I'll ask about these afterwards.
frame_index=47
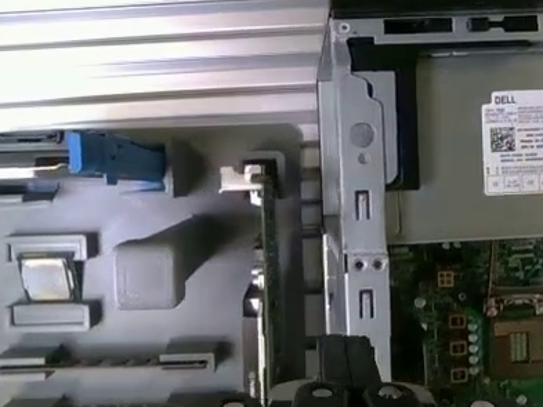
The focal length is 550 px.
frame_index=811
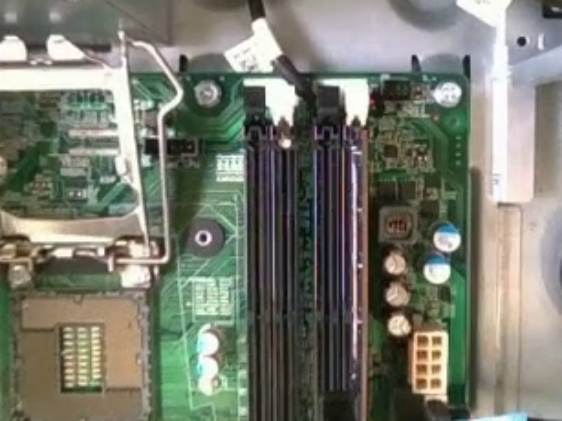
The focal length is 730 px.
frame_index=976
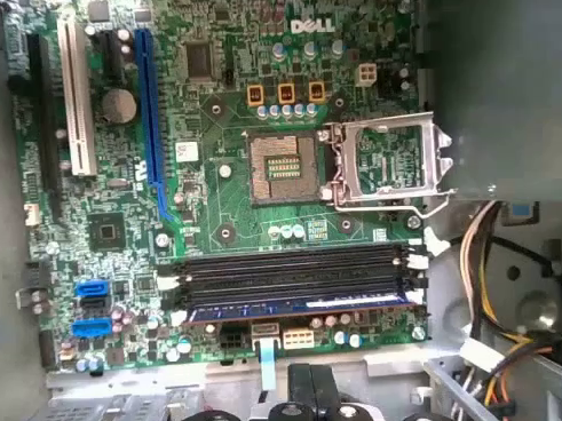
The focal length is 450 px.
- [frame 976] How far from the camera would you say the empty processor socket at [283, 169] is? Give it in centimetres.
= 27.7
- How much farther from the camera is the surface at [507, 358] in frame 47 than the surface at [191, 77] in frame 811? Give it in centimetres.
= 14.7
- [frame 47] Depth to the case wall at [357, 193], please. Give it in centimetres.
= 20.6
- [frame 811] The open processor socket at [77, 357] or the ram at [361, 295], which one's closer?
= ram
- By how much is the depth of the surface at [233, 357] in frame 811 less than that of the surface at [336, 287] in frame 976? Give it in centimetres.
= 5.3
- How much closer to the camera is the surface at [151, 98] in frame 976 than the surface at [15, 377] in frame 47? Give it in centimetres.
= 10.2
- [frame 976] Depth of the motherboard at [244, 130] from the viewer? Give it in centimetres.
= 27.6
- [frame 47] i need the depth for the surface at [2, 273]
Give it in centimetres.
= 38.3
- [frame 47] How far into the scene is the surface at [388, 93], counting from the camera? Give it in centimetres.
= 20.5
